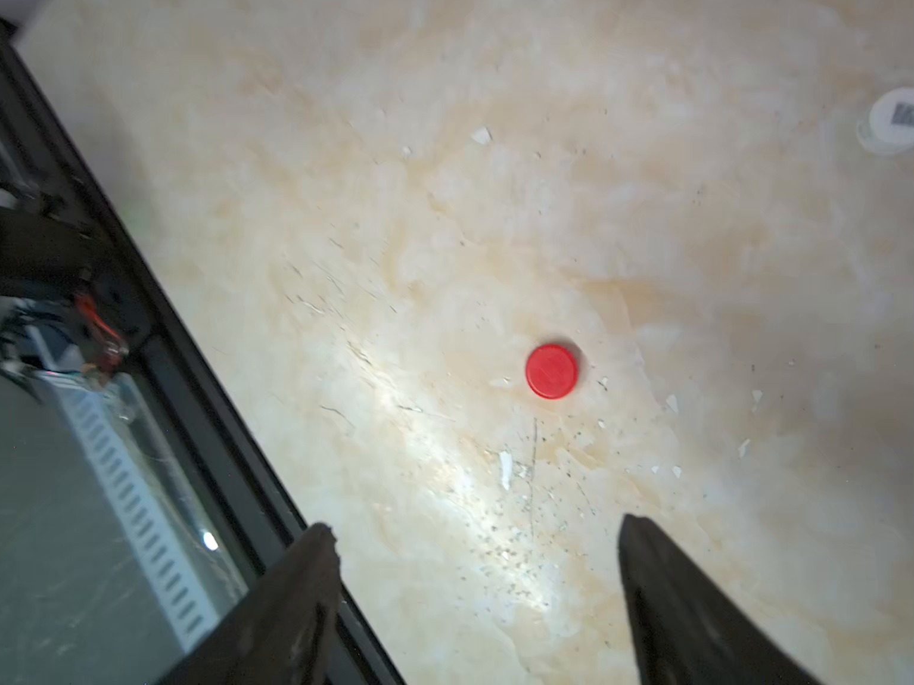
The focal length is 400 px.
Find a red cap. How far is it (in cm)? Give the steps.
Pixel: (550, 366)
Edges: (525, 371), (577, 371)
Span in the image = 577 − 525 = 52 px
Physical span ≈ 3.0 cm
Depth = focal length × physical span ÷ span in the image = 400 × 3.0 ÷ 52 = 23.1 cm
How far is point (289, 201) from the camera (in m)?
0.31
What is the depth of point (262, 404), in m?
0.30
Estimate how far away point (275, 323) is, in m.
0.30
